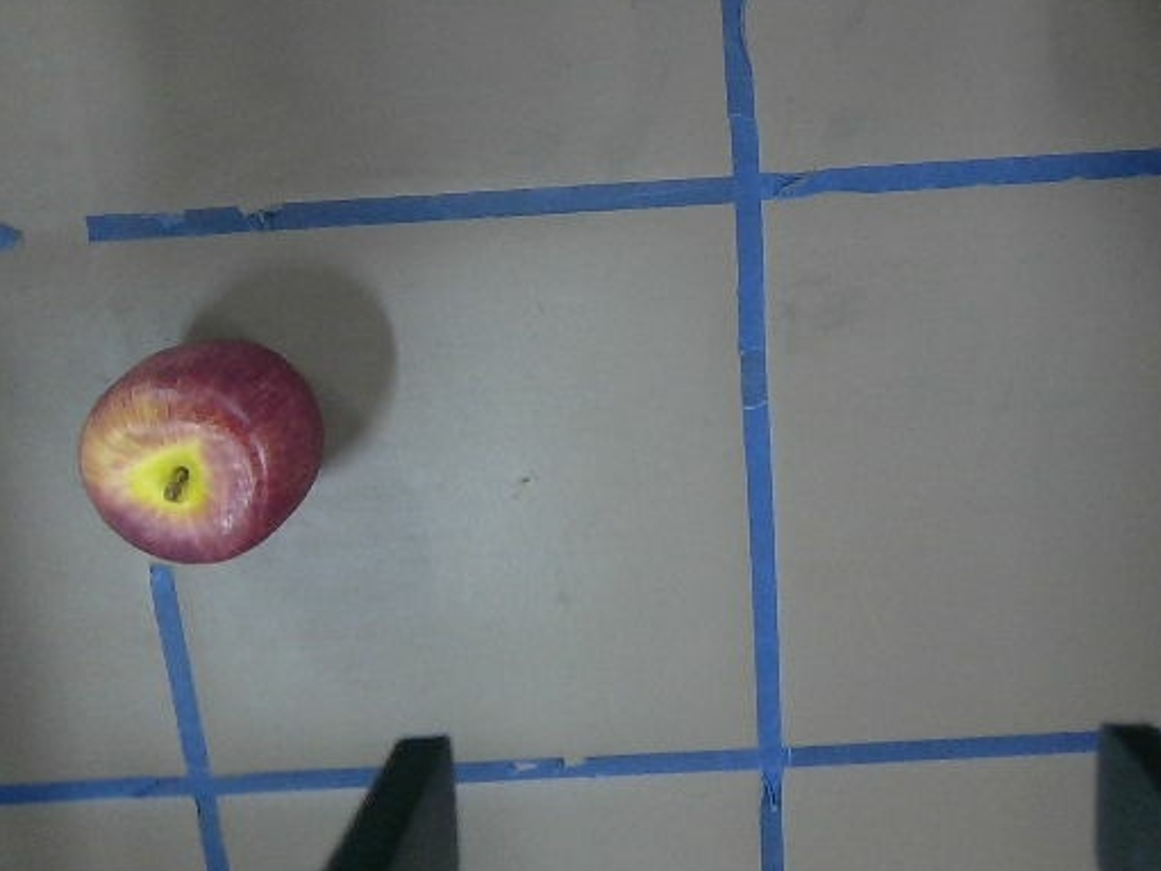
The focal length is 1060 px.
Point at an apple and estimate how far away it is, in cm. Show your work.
Pixel: (203, 442)
Opposite edges: (119, 532), (287, 363)
Apparent size = sqrt((287 - 119)**2 + (532 - 363)**2) = 238 px
True size ~ 7.9 cm
Distance = focal length * true size / apparent size = 1060 * 7.9 / 238 = 35.2 cm
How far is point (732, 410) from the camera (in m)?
0.41
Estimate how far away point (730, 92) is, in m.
0.38
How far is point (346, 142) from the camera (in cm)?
38.9
